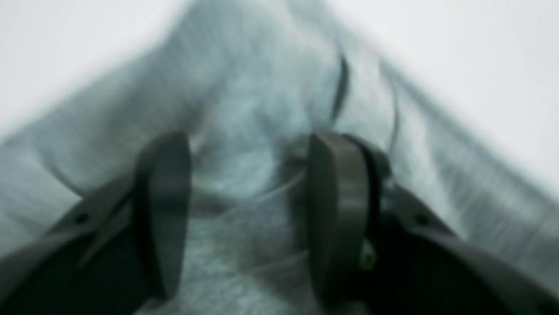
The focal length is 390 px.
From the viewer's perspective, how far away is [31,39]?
185mm

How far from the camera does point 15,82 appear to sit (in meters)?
0.177

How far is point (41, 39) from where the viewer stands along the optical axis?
18.3 centimetres

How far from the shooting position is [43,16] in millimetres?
189

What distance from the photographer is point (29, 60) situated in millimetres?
180
